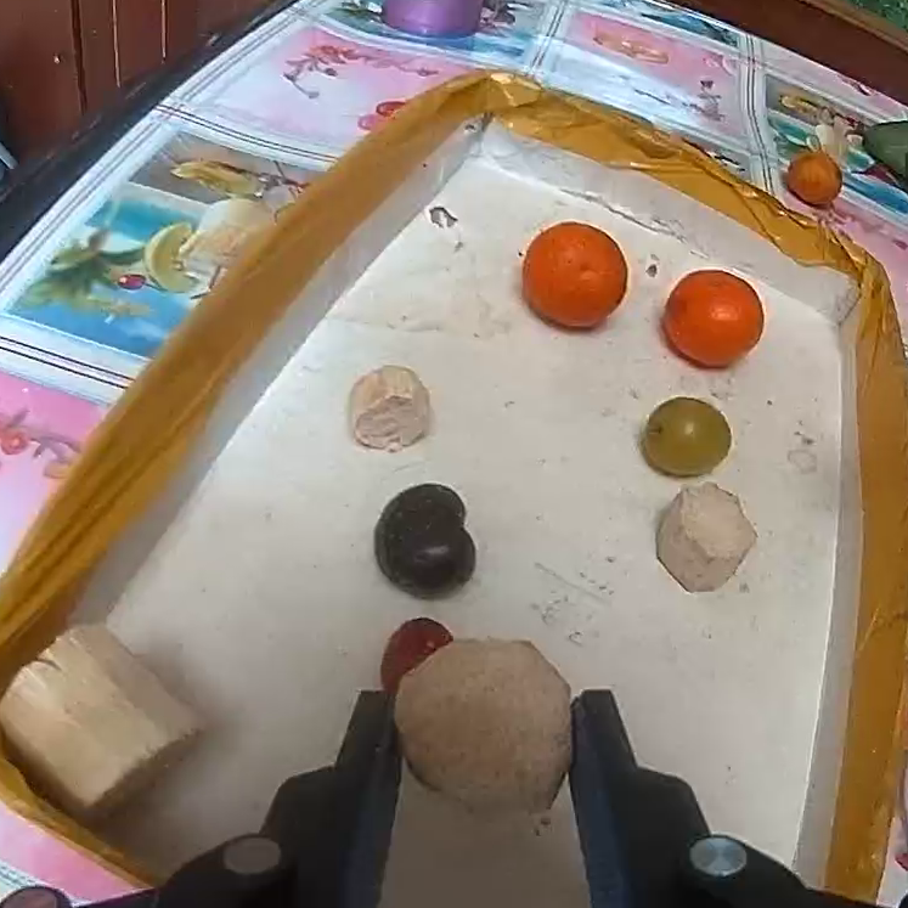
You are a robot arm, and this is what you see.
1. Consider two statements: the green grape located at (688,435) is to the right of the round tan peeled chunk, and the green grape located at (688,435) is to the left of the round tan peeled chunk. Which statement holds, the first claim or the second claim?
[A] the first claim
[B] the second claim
[A] the first claim
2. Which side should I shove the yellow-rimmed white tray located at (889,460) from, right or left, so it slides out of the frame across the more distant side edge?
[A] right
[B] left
[A] right
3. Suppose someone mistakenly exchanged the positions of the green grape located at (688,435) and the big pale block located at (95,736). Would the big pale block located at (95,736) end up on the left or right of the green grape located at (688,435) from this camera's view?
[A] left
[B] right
[B] right
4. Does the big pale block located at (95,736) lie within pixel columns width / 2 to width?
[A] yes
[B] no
[B] no
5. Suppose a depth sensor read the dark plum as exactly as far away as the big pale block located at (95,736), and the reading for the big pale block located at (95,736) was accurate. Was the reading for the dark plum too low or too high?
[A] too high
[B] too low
[B] too low
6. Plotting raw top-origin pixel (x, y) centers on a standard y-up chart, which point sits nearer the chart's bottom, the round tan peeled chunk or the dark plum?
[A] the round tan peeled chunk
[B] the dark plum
[B] the dark plum
